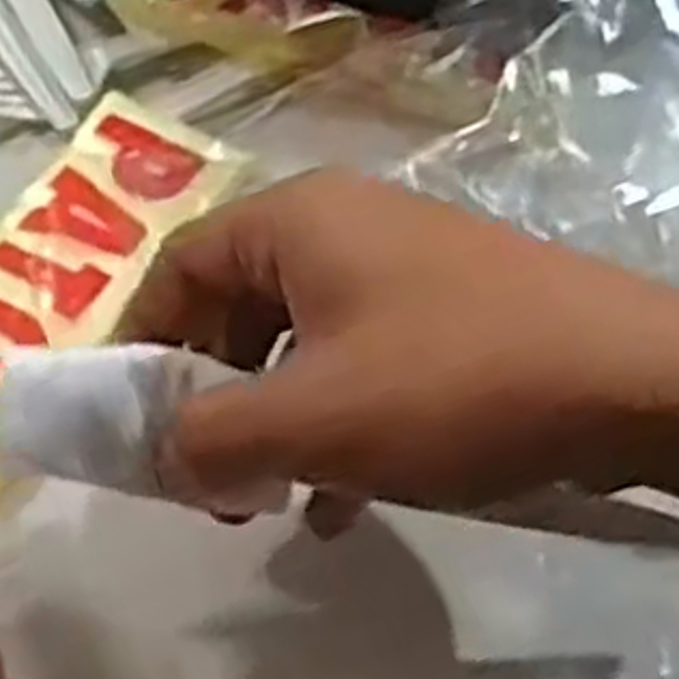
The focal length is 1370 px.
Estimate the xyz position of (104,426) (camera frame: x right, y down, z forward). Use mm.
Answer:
(-50, 19, 293)

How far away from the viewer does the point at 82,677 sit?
0.325m

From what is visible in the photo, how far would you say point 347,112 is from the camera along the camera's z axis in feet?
1.297

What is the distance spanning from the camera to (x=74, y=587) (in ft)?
1.106

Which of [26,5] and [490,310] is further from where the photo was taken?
[26,5]

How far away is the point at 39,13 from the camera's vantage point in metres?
0.438

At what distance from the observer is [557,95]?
0.369 metres

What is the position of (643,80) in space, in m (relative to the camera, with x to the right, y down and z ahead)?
(0.080, -0.069, 0.364)

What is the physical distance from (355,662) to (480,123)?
15.0 centimetres

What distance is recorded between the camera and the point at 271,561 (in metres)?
0.336

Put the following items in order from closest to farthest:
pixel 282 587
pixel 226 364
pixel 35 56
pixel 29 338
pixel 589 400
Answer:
1. pixel 589 400
2. pixel 226 364
3. pixel 282 587
4. pixel 29 338
5. pixel 35 56

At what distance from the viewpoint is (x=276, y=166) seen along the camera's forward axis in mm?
394

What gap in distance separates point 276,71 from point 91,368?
0.152m

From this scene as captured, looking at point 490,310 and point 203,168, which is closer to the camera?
point 490,310

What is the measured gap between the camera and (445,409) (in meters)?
0.248

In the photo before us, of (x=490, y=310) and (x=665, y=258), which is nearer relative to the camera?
(x=490, y=310)

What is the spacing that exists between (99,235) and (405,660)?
0.492 feet

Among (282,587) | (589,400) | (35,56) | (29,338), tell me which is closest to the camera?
(589,400)

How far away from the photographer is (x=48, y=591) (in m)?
0.336

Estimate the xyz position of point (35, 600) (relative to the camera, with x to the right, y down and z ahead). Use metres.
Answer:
(-0.075, 0.064, 0.335)

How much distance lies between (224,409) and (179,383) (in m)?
0.033

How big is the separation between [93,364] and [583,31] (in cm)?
16.9

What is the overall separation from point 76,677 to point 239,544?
0.165 feet
